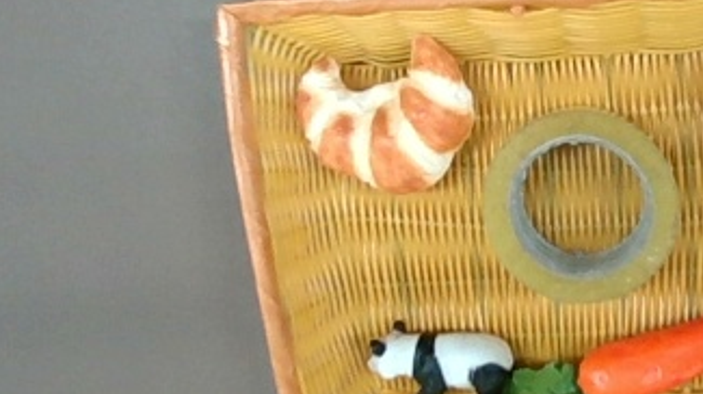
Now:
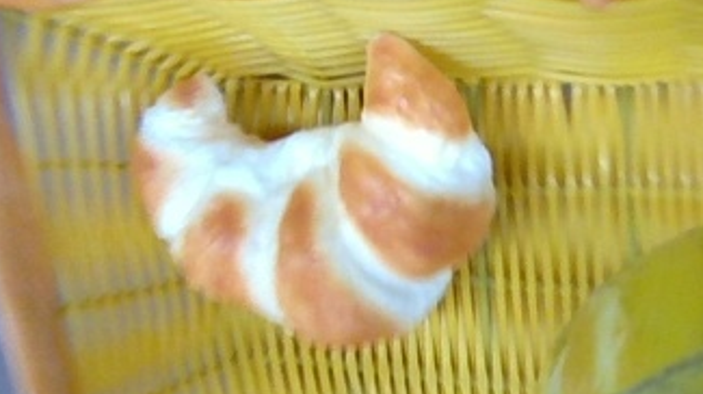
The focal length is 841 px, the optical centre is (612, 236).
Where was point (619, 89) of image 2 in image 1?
[536, 64]
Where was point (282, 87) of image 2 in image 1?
[364, 69]
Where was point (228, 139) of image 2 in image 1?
[342, 88]
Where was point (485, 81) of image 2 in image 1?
[468, 61]
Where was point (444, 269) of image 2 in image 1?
[450, 150]
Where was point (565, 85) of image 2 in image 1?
[508, 63]
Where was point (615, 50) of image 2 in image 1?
[531, 40]
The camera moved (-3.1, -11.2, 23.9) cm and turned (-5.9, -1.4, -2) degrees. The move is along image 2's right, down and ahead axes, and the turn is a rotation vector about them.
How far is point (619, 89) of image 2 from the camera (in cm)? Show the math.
In image 1: (536, 64)
Lens distortion: small
Corrected for the turn = (536, 64) rotated by (5.9, 1.4, 2) degrees = (563, -30)
Disparity in y = -30 - 89 = -119 px
Pixels from centre = -30 - 236 = -266 px
Depth = (focal length * move down - pixels from centre * move ahead) / disparity = (841 * (-11.2) - (-266) * 23.9) / (-119) = (-9419.2 - (-6357.4)) / (-119) = -3061.8 / (-119) = 25.7 cm
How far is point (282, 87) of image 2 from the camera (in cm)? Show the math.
In image 1: (364, 69)
Lens distortion: small
Corrected for the turn = (364, 69) rotated by (5.9, 1.4, 2) degrees = (387, -30)
Disparity in y = -30 - 87 = -117 px
Pixels from centre = -30 - 236 = -266 px
Depth = (focal length * move down - pixels from centre * move ahead) / disparity = (841 * (-11.2) - (-266) * 23.9) / (-117) = (-9419.2 - (-6357.4)) / (-117) = -3061.8 / (-117) = 26.2 cm
